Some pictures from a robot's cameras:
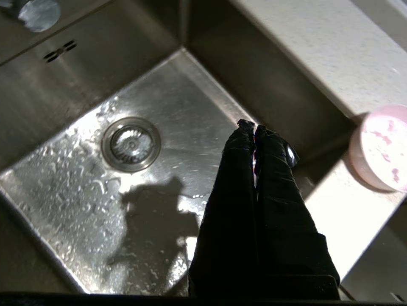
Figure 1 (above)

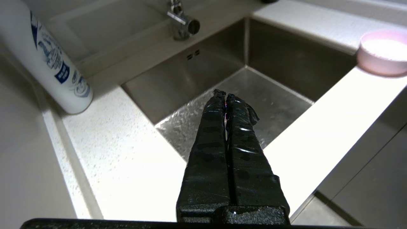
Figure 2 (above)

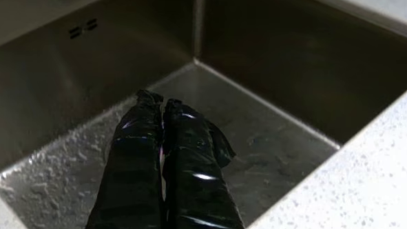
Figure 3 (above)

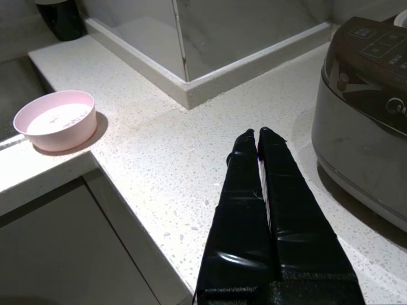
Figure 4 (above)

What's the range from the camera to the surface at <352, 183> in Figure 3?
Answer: About 39.7 cm from the camera.
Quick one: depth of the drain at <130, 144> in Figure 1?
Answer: Roughly 56.0 cm.
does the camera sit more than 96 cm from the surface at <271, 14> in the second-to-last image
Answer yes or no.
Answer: No
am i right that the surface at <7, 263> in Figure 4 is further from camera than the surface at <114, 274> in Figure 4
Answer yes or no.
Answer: No
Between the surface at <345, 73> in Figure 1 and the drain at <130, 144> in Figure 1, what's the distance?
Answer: approx 40.6 cm
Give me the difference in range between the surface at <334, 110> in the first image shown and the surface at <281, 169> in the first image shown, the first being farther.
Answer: The surface at <334, 110> in the first image shown is 30.1 cm farther back.
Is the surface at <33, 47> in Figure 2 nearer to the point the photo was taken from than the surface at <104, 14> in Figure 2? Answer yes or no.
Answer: Yes
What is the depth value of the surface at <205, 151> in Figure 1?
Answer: Around 58.2 cm.
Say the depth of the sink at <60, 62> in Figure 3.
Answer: Around 62.0 cm.
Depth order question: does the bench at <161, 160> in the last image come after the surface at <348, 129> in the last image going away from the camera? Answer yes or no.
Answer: Yes
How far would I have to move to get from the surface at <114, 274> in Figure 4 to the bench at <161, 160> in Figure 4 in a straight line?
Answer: Looks like 39.0 cm.
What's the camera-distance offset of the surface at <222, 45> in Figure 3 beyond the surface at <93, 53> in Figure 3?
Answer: by 14.8 cm
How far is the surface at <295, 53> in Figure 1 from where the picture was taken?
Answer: Somewhere near 39.7 cm.
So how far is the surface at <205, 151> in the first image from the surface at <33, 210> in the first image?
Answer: Around 33.0 cm.
